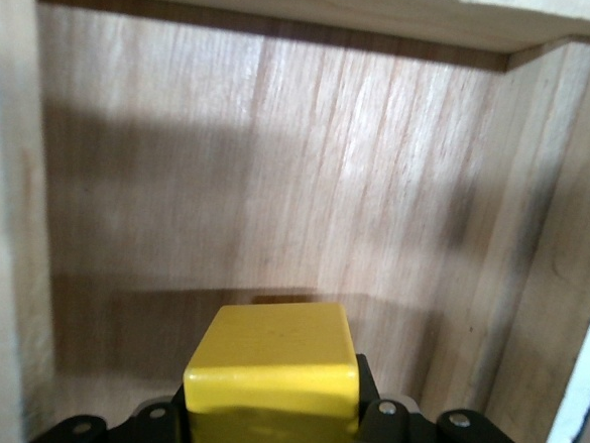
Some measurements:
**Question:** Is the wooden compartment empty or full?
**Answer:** Empty apart from the yellow object

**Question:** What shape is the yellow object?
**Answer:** It is a block with flat faces and rounded edges.

**Question:** Camera distance of the block at pixel (x=272, y=383)?
**Answer:** 10.7 cm, roughly.

**Question:** please estimate depth for the surface at (x=147, y=293)
**Answer:** 17.4 cm or so.

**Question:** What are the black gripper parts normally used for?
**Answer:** Grasping and holding objects

**Question:** Please tell me the depth of the drawer at pixel (x=266, y=189) as seen from the camera.
**Answer:** It's roughly 16.3 cm from the lens.

